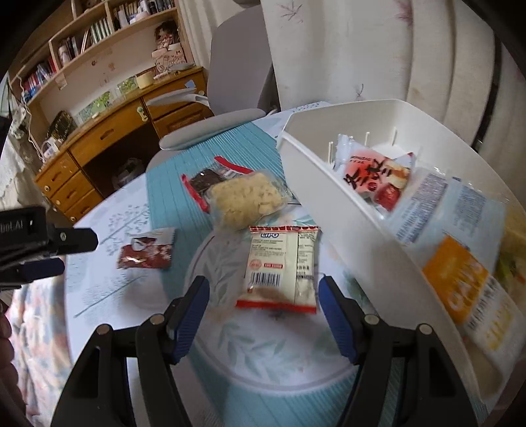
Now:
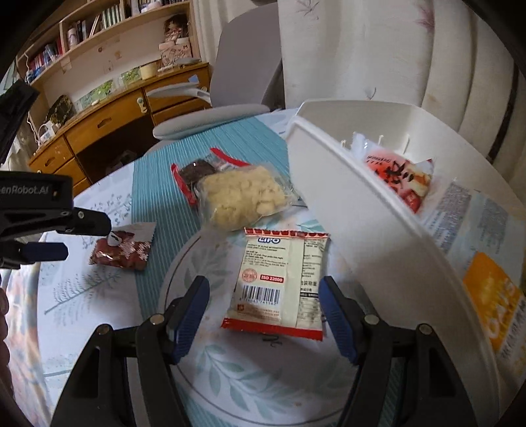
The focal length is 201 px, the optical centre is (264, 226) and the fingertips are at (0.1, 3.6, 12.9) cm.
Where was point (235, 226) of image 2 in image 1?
[241, 225]
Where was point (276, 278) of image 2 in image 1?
[277, 265]
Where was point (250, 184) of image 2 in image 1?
[251, 190]
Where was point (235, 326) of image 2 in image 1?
[246, 306]
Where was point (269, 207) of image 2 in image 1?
[268, 207]
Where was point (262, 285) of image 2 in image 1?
[265, 271]
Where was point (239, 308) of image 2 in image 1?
[248, 291]
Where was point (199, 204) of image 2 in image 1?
[210, 209]
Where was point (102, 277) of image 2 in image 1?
[130, 278]
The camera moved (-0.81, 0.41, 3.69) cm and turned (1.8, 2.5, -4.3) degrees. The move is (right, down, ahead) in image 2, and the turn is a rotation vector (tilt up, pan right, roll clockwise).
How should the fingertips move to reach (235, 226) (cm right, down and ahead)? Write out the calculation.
In image 1: (241, 225)
Lens distortion: small
Without the rotation = (241, 225) rotated by (-1.8, -2.5, 4.3) degrees = (232, 229)
Disparity in x = 232 - 235 = -3 px, too small to triangulate
Estimated depth: about 17.4 cm
Right of the camera = (x - centre x) * depth / focal length = (235 - 264) * 17.4 / 201 = -2.5 cm
Down from the camera = (y - centre y) * depth / focal length = (226 - 226) * 17.4 / 201 = 0.0 cm
From the fingertips = (right, down, depth) - fingertips = (-2.5, 0.0, 17.4) - (0.1, 3.6, 12.9) = (-2.6, -3.6, 4.5) cm
Would closing now pinch that exact spot? no
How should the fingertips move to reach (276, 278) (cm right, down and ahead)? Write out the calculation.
In image 1: (277, 265)
Lens distortion: too large to triangulate
Estimated depth: about 14.1 cm
Right of the camera = (x - centre x) * depth / focal length = (276 - 264) * 14.1 / 201 = 0.8 cm
Down from the camera = (y - centre y) * depth / focal length = (278 - 226) * 14.1 / 201 = 3.6 cm
From the fingertips = (right, down, depth) - fingertips = (0.8, 3.6, 14.1) - (0.1, 3.6, 12.9) = (0.7, 0.0, 1.2) cm
Would closing now pinch that exact spot? maybe
